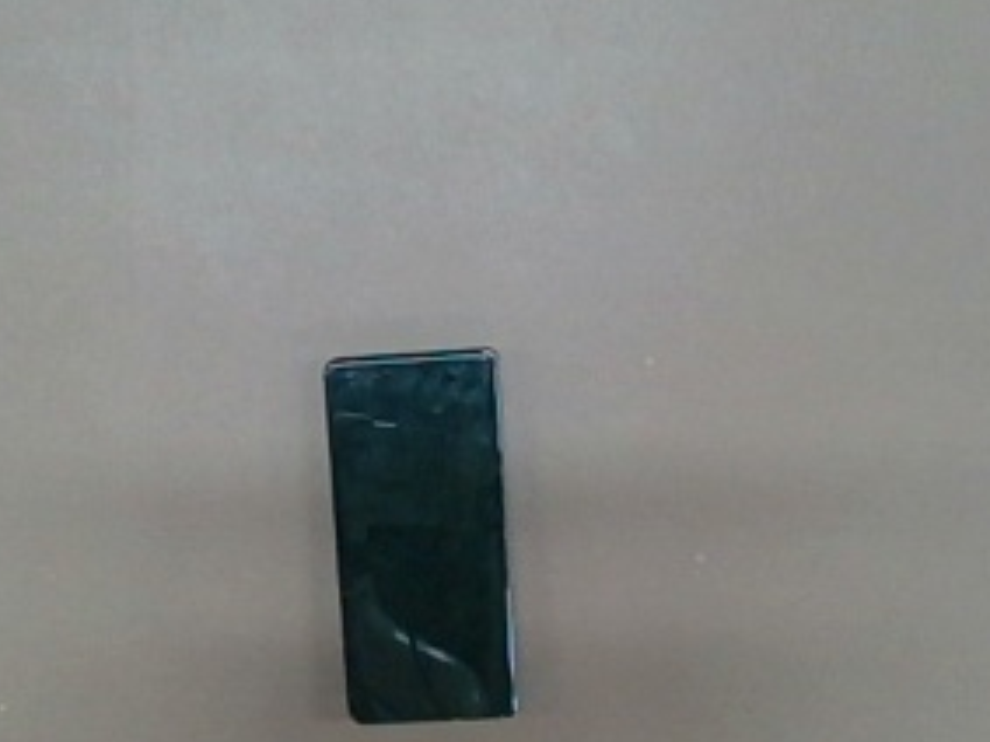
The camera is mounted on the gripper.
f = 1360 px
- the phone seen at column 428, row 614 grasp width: 6.8 centimeters
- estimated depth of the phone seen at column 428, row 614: 57.0 centimeters
